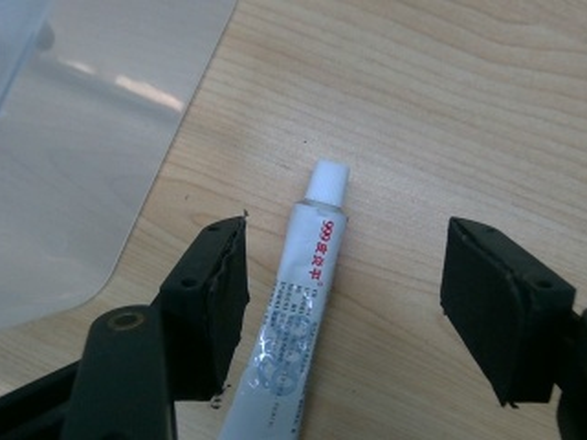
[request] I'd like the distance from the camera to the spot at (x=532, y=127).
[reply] Around 16.1 centimetres.
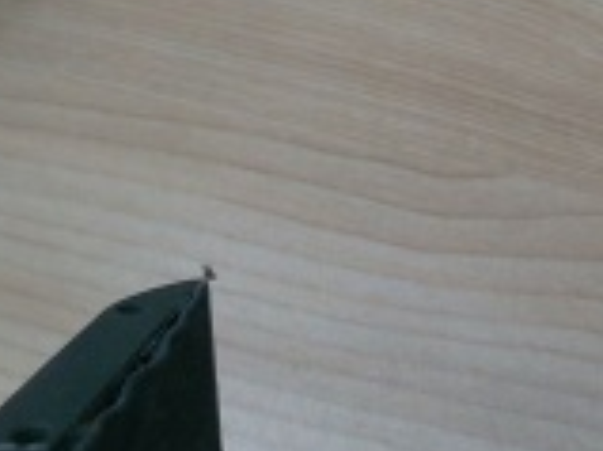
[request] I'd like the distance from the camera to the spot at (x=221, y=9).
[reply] Around 21.2 centimetres.
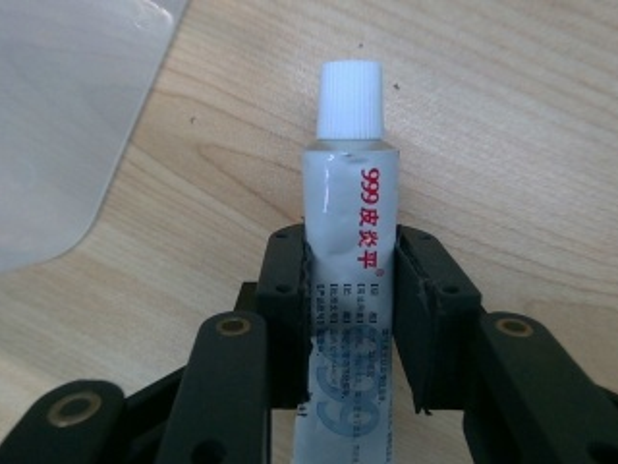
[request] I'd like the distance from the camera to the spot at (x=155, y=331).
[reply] Around 13.7 centimetres.
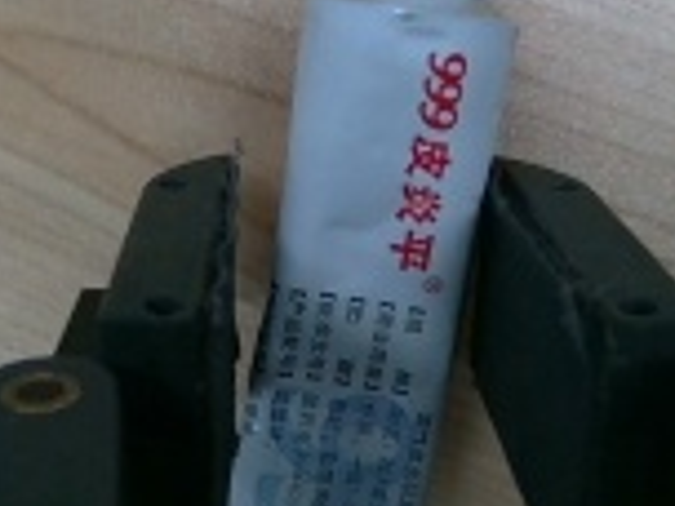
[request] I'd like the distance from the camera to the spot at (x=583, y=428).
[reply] Around 7.5 centimetres.
